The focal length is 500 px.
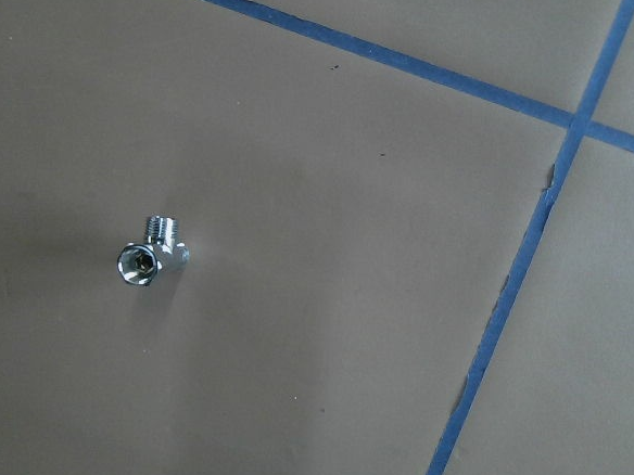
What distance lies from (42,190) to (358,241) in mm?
222

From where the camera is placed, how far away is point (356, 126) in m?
0.329

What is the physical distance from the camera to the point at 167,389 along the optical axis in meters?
0.353

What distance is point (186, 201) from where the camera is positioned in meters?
0.343

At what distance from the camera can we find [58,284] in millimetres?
355

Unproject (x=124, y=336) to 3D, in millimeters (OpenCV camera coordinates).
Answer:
(-134, 69, 353)

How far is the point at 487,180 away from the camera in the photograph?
32.3 cm

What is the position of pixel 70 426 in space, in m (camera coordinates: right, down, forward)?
(-0.176, 0.135, 0.361)

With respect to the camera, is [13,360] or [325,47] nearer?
[325,47]

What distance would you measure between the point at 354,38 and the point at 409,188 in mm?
104

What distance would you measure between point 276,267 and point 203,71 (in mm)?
140

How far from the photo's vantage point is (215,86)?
336 mm

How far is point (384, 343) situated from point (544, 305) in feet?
0.351

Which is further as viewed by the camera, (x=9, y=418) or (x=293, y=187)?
(x=9, y=418)

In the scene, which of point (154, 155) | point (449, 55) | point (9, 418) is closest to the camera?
point (449, 55)

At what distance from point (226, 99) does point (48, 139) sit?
12.8 cm

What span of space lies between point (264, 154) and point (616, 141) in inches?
8.89

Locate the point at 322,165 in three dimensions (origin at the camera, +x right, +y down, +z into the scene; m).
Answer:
(0.004, -0.048, 0.333)

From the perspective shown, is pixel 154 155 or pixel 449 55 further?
pixel 154 155

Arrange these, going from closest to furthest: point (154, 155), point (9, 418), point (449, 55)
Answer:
point (449, 55) → point (154, 155) → point (9, 418)

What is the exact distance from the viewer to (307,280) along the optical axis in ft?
1.111

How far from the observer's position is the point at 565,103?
316mm

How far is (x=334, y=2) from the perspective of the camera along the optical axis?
325 millimetres
